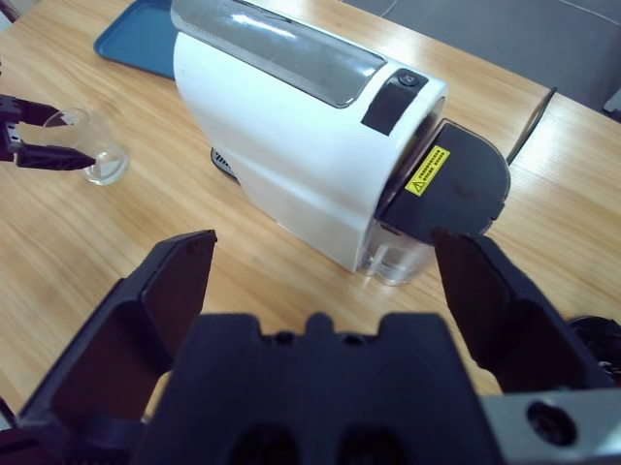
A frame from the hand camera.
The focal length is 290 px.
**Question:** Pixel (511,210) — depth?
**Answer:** Close to 380 mm.

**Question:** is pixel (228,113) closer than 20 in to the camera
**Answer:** yes

